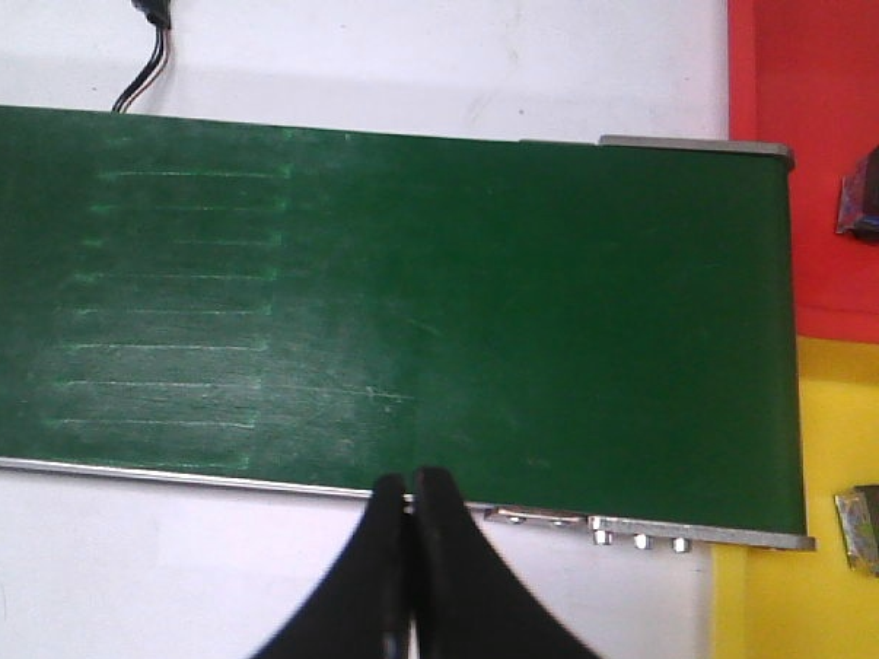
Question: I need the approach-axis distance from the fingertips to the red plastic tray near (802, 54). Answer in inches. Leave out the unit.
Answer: 12

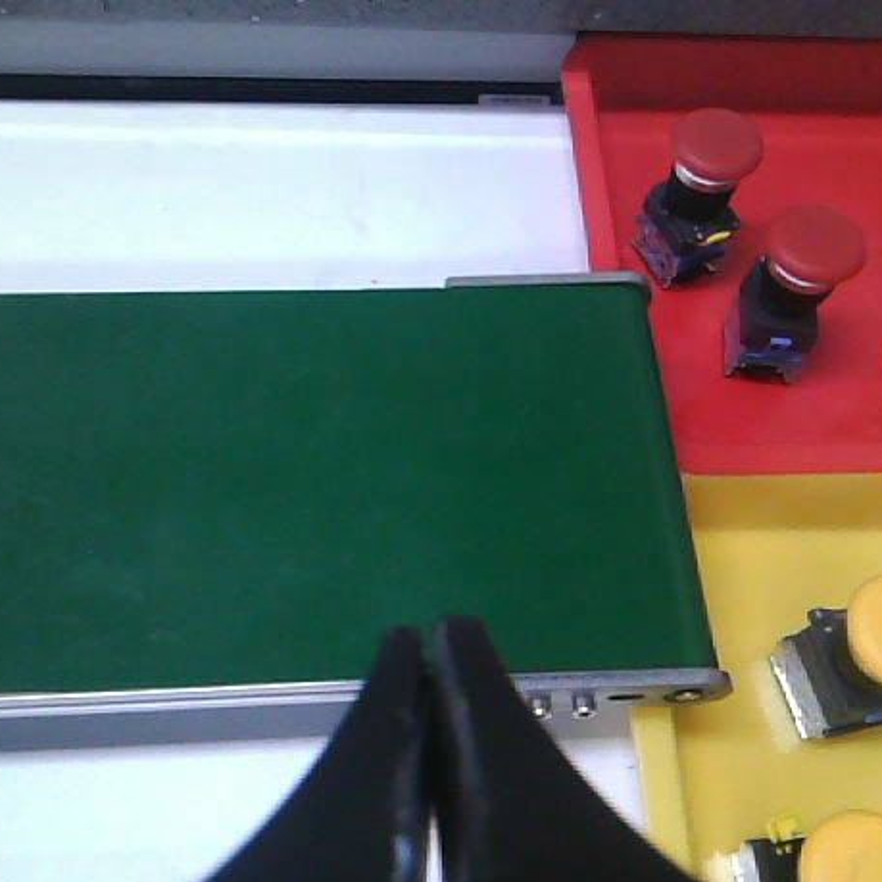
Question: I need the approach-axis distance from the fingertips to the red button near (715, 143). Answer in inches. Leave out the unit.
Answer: 12

